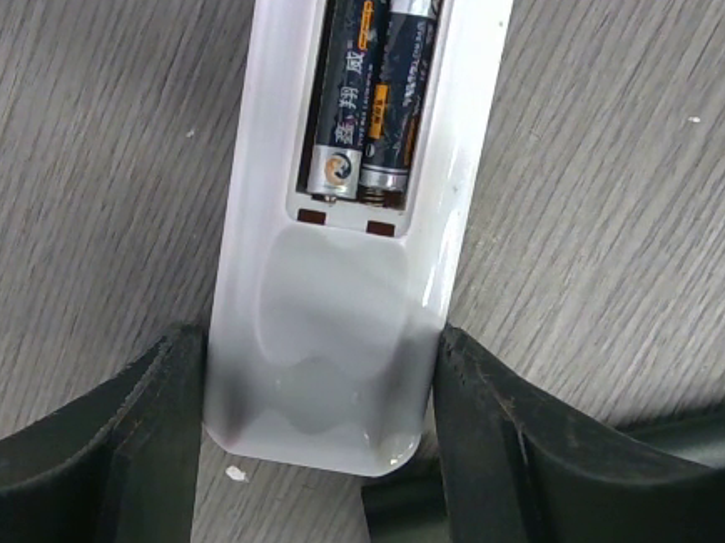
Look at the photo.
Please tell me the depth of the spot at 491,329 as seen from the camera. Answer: Approximately 6.1 inches.
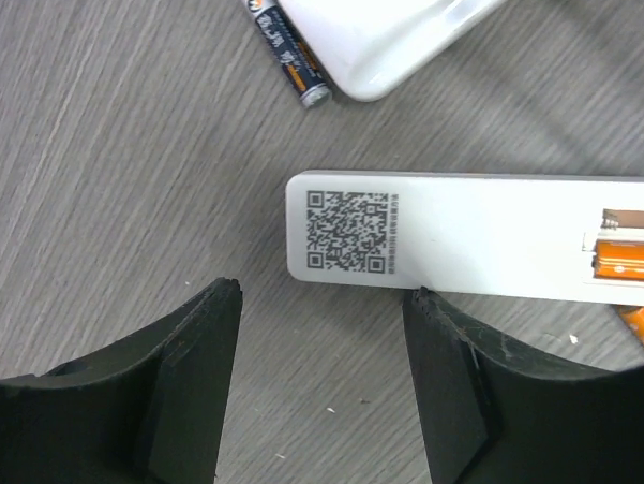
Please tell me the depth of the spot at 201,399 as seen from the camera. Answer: Approximately 4.0 inches.
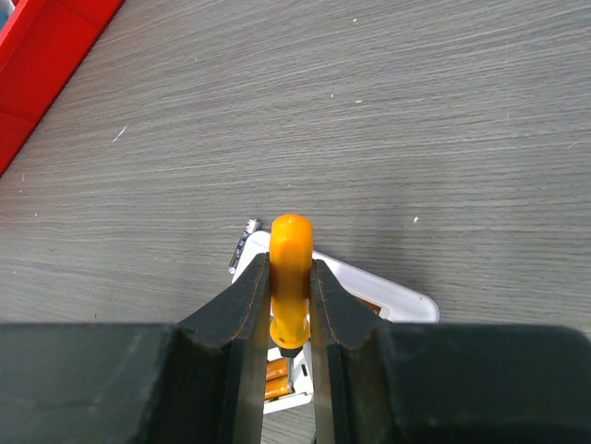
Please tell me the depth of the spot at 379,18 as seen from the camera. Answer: Approximately 9.8 inches.
